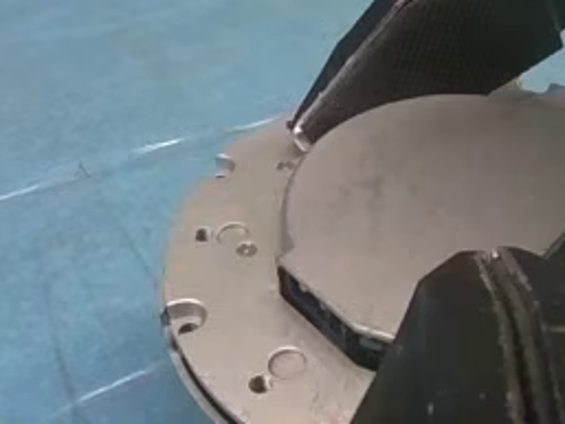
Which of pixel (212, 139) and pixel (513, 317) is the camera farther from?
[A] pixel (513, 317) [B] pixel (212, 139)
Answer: [B] pixel (212, 139)
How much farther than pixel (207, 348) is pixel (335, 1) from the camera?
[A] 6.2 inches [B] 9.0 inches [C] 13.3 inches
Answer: [A] 6.2 inches
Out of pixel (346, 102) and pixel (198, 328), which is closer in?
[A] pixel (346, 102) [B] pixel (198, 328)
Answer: [B] pixel (198, 328)
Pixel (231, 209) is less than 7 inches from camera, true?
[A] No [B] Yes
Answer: [B] Yes
